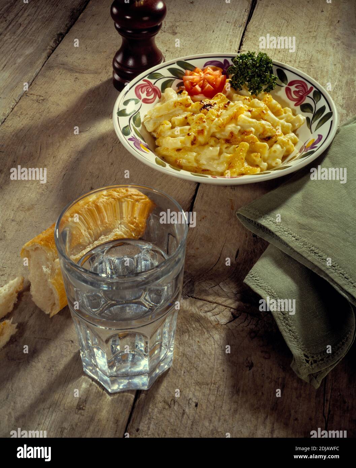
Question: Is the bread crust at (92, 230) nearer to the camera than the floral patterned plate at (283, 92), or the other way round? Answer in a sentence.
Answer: Of the floral patterned plate at (283, 92) and the bread crust at (92, 230), the one in front from the camera's view is the bread crust.

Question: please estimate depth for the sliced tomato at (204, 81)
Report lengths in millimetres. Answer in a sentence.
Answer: The sliced tomato at (204, 81) sits 771 mm from the camera.

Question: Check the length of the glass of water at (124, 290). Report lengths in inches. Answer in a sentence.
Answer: From one end to the other, the glass of water at (124, 290) is roughly 6.3 in.

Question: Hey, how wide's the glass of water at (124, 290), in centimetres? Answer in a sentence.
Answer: The true width of the glass of water at (124, 290) is 9.0 cm.

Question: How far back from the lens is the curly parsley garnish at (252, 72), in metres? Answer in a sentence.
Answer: The distance from the camera to the curly parsley garnish at (252, 72) is 0.754 m.

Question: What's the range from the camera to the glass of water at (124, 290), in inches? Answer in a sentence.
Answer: In camera coordinates, the glass of water at (124, 290) has a depth of 20.6 in.

